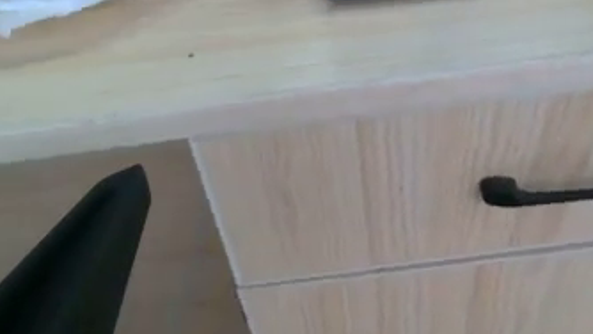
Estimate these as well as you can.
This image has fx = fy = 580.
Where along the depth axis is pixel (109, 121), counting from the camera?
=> about 0.310 m
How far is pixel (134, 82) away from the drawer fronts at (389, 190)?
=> about 0.161 m
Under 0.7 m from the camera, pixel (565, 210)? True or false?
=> true
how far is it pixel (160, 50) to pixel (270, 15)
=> about 0.071 m
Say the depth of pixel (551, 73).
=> about 0.306 m
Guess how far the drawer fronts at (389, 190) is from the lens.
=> about 0.356 m
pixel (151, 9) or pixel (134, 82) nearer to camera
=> pixel (134, 82)
